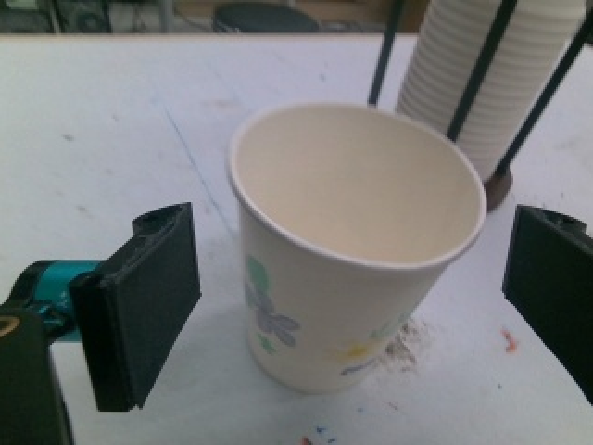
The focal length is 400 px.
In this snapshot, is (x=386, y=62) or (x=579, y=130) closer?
(x=386, y=62)

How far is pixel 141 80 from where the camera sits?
1.011 ft

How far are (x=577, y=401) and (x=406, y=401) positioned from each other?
72 mm

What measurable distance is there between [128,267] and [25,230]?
0.146 m

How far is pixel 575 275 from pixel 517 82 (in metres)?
0.155

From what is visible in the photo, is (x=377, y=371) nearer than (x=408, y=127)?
No

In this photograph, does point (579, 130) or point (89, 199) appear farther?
point (579, 130)

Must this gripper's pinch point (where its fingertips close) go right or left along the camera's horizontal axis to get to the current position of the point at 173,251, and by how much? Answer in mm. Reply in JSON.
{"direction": "left", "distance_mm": 41}

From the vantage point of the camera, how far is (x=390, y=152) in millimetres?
132

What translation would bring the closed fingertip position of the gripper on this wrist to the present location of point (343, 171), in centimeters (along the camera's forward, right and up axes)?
(3.0, 0.2, 2.6)

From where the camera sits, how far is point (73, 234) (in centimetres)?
18.6

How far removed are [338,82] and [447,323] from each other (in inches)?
9.91

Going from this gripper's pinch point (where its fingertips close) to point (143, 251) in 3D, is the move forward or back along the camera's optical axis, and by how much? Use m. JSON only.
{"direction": "back", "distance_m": 0.036}

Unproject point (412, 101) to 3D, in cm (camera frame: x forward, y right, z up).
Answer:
(22.5, 6.6, 6.9)

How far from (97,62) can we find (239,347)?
0.274m

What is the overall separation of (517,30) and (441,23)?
0.036 m

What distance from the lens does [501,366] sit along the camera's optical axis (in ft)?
0.533

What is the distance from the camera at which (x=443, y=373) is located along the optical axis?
0.515ft

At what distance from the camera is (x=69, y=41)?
342mm

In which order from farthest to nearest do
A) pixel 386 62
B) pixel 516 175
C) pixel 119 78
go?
pixel 119 78 > pixel 516 175 > pixel 386 62

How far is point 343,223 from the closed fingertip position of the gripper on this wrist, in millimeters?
40

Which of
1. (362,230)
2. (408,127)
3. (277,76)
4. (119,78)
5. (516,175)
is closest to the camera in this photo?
(408,127)

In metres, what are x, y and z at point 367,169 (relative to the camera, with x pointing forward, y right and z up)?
(0.140, 0.025, 0.018)

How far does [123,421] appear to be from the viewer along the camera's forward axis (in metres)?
0.131

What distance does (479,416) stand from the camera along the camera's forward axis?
14.6 cm

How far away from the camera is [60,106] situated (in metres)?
0.264

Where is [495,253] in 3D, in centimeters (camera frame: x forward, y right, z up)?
(21.5, 10.9, -1.7)
